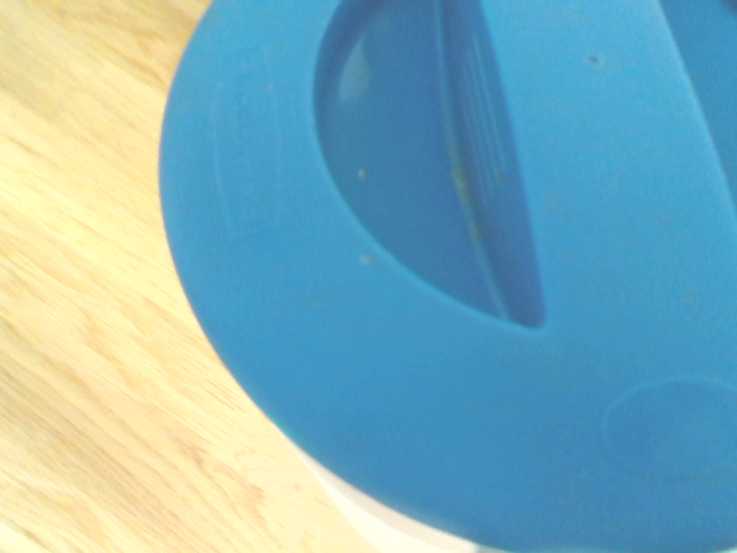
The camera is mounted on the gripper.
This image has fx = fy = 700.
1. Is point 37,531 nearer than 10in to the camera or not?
No
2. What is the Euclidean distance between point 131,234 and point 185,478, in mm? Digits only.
144
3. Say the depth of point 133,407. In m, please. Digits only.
0.402
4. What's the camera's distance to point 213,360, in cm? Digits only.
40.9
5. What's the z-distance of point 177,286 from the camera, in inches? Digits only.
16.2
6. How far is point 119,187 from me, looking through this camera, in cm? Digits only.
41.2
